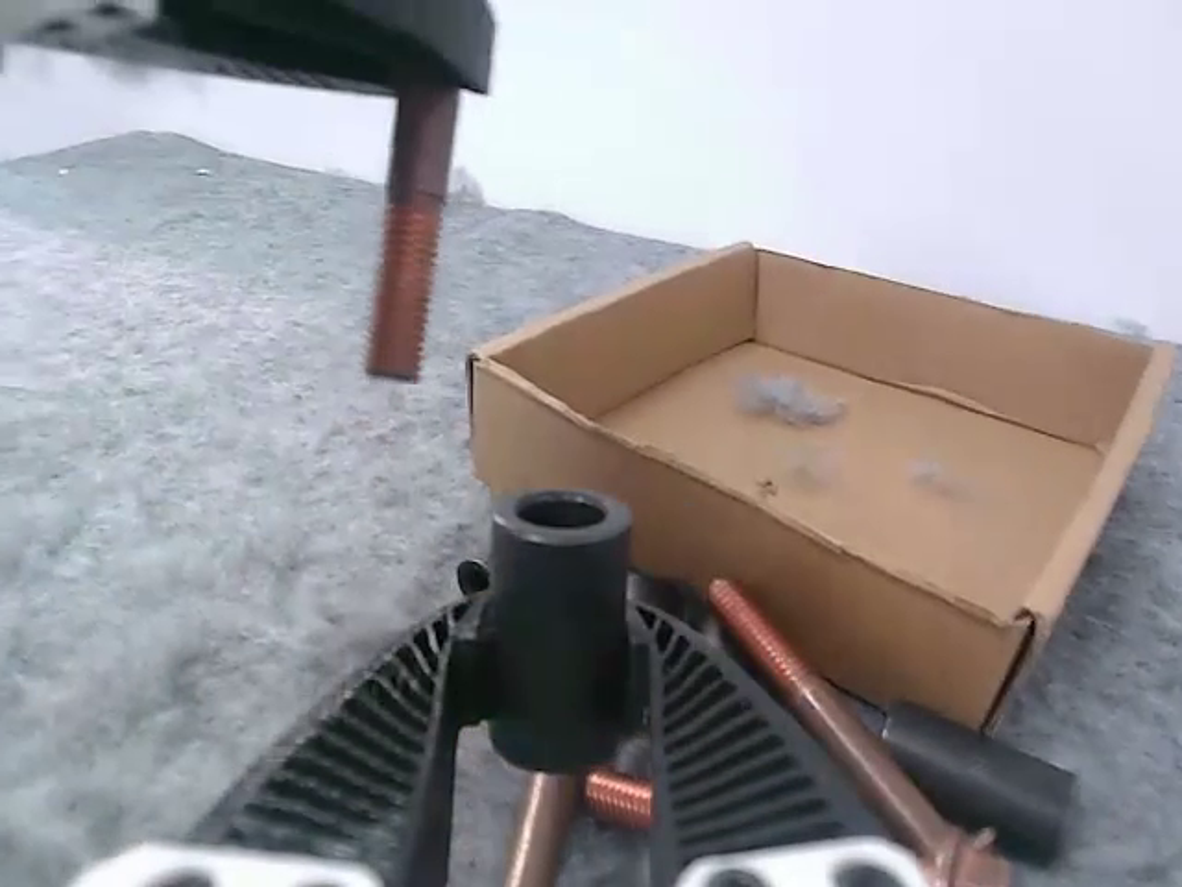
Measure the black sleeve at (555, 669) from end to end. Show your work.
Physical size ≈ 3.7 cm
Edges: (555, 490), (555, 773)
Size in pixels = 773 - 490 = 283 px
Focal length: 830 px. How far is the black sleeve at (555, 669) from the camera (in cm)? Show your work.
Distance = focal length · physical size / size in pixels = 830 · 3.7 / 283 = 10.9 cm
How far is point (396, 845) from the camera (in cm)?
7.8
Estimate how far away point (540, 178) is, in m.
0.447
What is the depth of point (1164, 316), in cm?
33.8
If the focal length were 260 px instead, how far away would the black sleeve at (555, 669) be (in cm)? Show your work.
Distance = focal length · physical size / size in pixels = 260 · 3.7 / 283 = 3.4 cm
